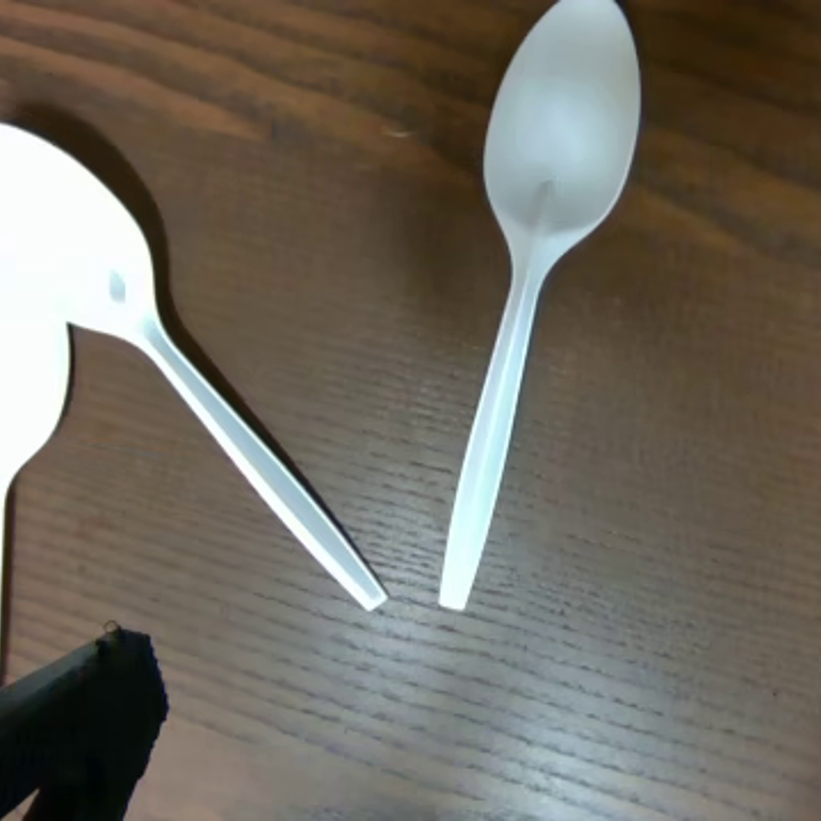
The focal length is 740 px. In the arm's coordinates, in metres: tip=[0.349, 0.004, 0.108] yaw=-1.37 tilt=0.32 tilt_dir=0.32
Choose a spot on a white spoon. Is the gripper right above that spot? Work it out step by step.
White spoon: pixel (5, 361)
Going straight down, the gripper lands at: (510, 473)
Offset right in the picture ~ -0.148 m
Offset up in the picture ~ 0.031 m
Picture right, in the arm's axes = (cos(yaw), sin(yaw)) = (cos(-1.37), sin(-1.37)) = (0.199, -0.980)
Picture up, in the arm's axes = (-sin(yaw), cos(yaw)) = (0.980, 0.199)
Move = offset right * picture right + offset up * picture up = -0.148 * (0.199, -0.980) + 0.031 * (0.980, 0.199) = (0.001, 0.151) m
Target = tip + move = (0.349, 0.004) + (0.001, 0.151) = (0.350, 0.155) m
Distance to move = sqrt(0.001**2 + 0.151**2) = 0.151 m
Lined up (within 0.02 m)? 0.151 >= 0.02, so no
